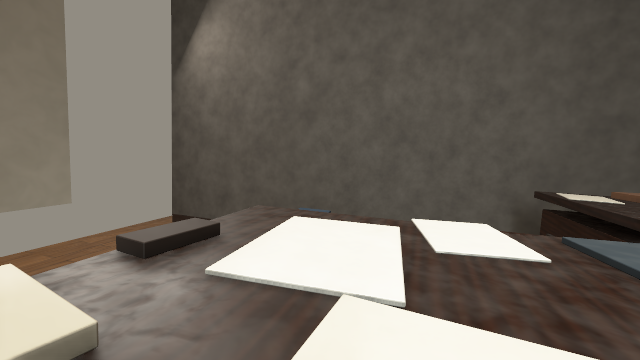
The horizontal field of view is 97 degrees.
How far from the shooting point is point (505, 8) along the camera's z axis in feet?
7.390

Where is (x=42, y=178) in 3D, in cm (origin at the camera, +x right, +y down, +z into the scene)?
(-378.0, -2.0, 387.7)

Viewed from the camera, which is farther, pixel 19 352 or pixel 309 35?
pixel 309 35

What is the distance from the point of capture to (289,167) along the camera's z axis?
291.4cm

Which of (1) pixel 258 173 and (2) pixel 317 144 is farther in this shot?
(1) pixel 258 173

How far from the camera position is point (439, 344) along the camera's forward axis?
21.1 centimetres

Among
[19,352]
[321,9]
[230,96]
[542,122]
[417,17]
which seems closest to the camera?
[19,352]

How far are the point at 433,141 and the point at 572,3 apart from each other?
1375mm

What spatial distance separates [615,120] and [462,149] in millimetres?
1035

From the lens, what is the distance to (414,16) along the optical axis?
2.456 meters

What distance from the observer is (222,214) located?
3204 mm

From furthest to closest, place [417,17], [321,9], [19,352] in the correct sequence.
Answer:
[321,9], [417,17], [19,352]

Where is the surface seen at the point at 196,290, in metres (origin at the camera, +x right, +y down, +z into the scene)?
(-0.125, 0.112, 0.287)

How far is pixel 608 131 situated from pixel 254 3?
3.251 metres

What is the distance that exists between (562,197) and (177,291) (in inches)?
72.63

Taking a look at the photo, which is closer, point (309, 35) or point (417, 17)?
point (417, 17)

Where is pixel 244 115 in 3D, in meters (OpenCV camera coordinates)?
(-0.803, -0.686, 3.026)

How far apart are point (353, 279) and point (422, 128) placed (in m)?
2.422

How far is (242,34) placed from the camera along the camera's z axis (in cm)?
296.2

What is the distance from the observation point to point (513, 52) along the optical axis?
2258 mm

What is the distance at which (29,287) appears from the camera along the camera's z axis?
0.240 m

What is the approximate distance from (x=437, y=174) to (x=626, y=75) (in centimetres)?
145.1

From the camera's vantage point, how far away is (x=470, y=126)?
7.839 feet
